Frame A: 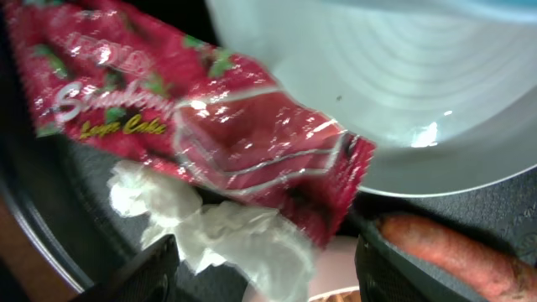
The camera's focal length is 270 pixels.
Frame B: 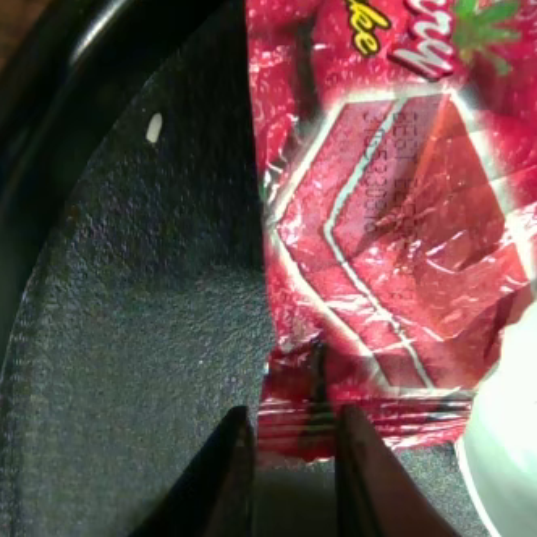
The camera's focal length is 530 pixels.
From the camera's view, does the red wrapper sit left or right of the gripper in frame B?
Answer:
right
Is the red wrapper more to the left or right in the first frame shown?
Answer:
left
